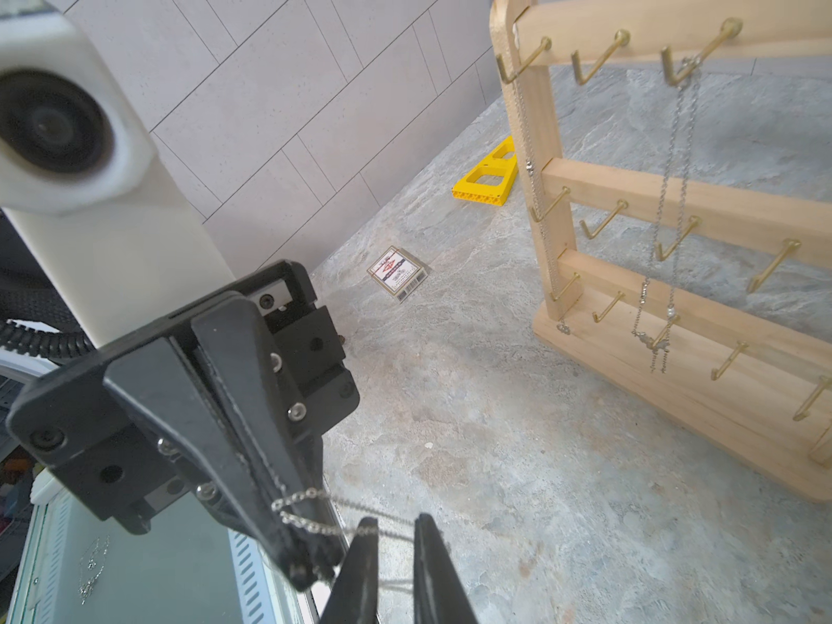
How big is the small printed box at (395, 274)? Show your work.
Real size ≈ 6.3 cm
Edge pixels: (383, 287), (413, 256)
Size in pixels = √((413 − 383)² + (287 − 256)²) = 43 px
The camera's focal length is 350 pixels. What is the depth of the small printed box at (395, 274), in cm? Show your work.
Distance from the camera = focal length × real size / size in pixels = 350 × 6.3 / 43 = 51.3 cm
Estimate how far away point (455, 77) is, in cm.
70.4
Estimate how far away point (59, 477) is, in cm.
11.3
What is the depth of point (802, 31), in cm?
11.8
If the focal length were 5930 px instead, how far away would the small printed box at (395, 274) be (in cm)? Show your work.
Distance from the camera = focal length × real size / size in pixels = 5930 × 6.3 / 43 = 868.8 cm
